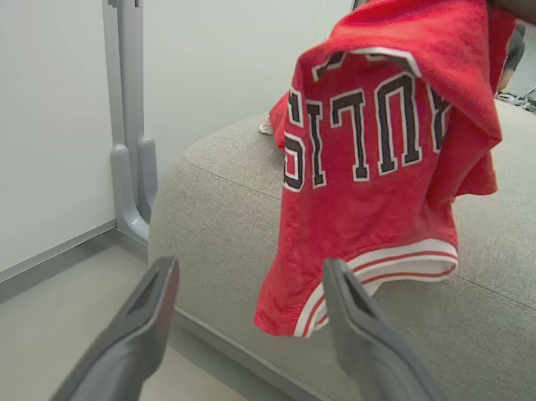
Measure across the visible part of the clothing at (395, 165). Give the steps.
Physical size ~ 14.5 cm
Edge pixels: (285, 158), (494, 173)
Apparent size = sqrt((494 - 285)**2 + (173 - 158)**2) = 210 px
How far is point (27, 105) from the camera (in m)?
0.511
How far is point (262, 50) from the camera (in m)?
0.935
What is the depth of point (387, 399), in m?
0.065
